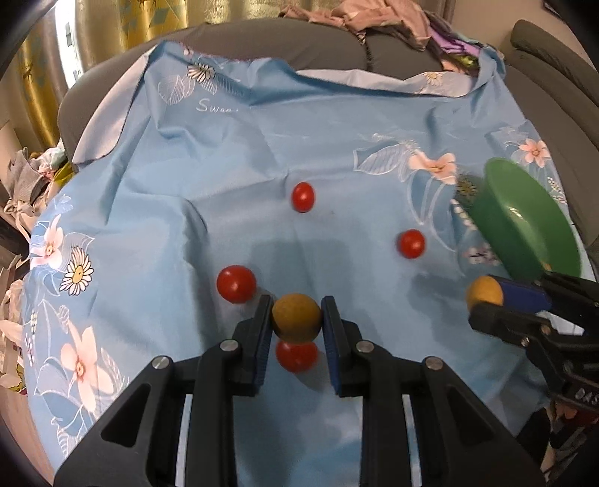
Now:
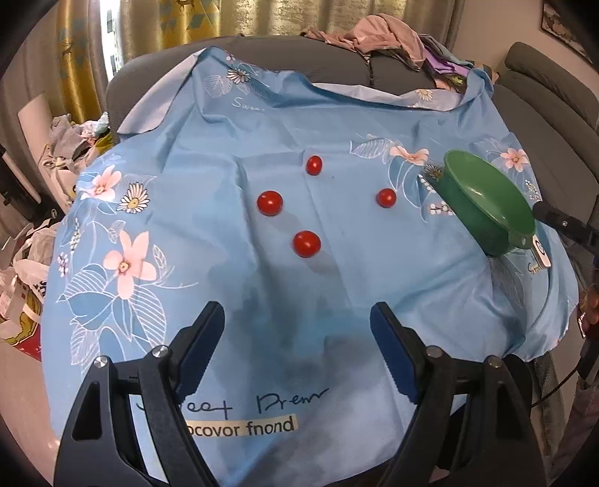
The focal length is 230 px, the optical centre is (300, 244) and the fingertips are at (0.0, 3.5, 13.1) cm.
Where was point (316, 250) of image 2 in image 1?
[312, 359]
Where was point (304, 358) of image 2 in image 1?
out of view
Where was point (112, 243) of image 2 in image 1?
[64, 333]
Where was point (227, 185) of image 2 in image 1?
[172, 256]
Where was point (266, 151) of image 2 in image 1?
[231, 183]
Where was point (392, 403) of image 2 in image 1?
out of view
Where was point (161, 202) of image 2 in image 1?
[103, 277]
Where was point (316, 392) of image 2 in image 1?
out of view
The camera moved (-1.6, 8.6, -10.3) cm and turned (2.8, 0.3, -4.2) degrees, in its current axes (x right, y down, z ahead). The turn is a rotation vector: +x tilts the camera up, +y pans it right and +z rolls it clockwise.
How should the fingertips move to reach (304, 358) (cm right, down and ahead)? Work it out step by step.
Same point in image 1: out of view, so can't triangulate
Depth by eye ~ 18.1 cm
Right of the camera ~ 0.3 cm
Down from the camera ~ 9.8 cm
Offset = (right, down, depth) - fingertips = (0.3, 9.8, 18.1) - (0.0, 3.5, 13.1) = (0.3, 6.3, 5.0) cm
Between the fingers? no
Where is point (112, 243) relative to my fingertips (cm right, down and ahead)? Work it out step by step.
Same point in image 1: (64, 333)
Lens distortion: too large to triangulate
Depth by eye ~ 22.7 cm
Right of the camera ~ -24.6 cm
Down from the camera ~ -0.2 cm
Offset = (right, down, depth) - fingertips = (-24.6, -0.2, 22.7) - (0.0, 3.5, 13.1) = (-24.6, -3.7, 9.6) cm
Between the fingers? no
